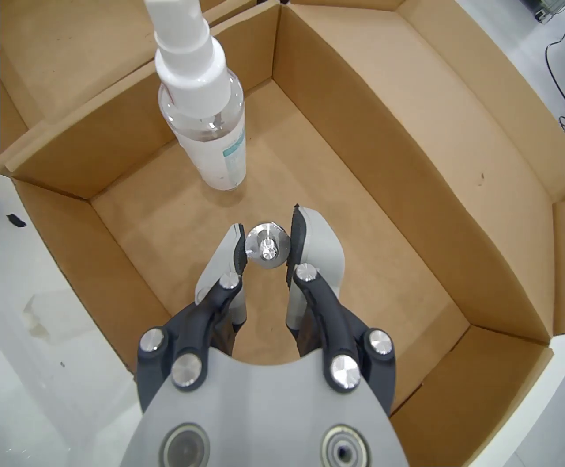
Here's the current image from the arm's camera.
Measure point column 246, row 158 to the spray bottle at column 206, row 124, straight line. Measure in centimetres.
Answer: That's roughly 9.9 centimetres.
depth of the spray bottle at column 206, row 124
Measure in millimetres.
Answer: Estimated at 93 millimetres.
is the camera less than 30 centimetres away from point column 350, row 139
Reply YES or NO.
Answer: YES
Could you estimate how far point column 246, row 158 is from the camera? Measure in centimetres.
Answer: Around 19.1 centimetres.
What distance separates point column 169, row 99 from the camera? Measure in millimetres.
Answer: Close to 88 millimetres.
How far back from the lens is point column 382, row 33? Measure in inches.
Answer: The depth is 7.2 inches.
